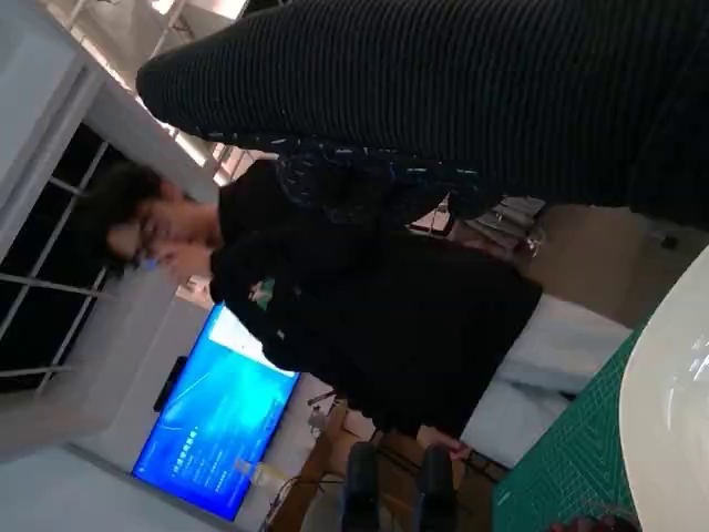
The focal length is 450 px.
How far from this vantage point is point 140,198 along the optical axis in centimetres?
86.0

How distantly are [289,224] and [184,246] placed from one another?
9.62 inches

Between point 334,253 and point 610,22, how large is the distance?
2.189 feet

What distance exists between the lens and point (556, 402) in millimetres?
781

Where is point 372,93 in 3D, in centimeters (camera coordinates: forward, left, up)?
(7.5, -0.3, 2.9)

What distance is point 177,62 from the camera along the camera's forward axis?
89mm

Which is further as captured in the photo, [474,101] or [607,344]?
[607,344]

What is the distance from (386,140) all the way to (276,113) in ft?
0.072

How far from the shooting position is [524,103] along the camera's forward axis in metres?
0.068

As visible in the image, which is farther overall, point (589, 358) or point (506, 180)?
point (589, 358)

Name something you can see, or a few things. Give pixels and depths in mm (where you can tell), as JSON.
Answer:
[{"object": "plate", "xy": [670, 421]}, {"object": "glove", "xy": [500, 101], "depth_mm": 69}]

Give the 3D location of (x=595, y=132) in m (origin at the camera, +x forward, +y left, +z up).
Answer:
(0.066, -0.036, 0.020)

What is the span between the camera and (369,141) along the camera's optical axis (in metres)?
0.079

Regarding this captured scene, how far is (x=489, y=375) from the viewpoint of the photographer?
29.80 inches

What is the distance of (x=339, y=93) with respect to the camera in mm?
77

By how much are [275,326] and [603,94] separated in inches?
30.66

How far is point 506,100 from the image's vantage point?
6.9 cm
